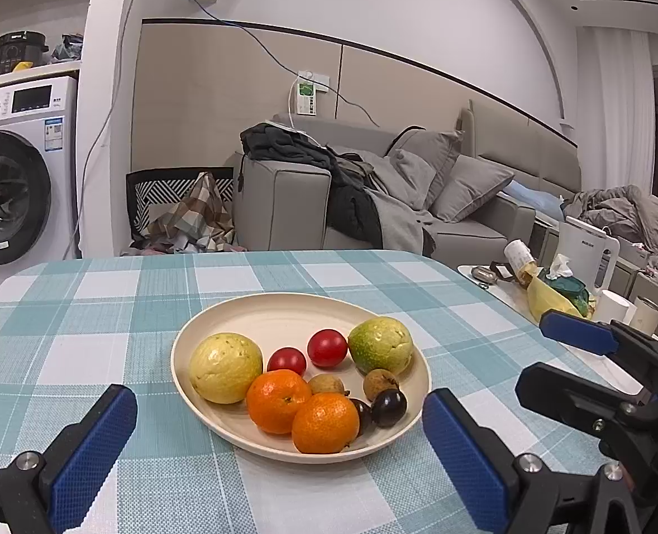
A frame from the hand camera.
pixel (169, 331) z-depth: 302 mm
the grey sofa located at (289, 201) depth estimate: 1205 mm
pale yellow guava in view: 1
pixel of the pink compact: no pink compact in view
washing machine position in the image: (4, 190)
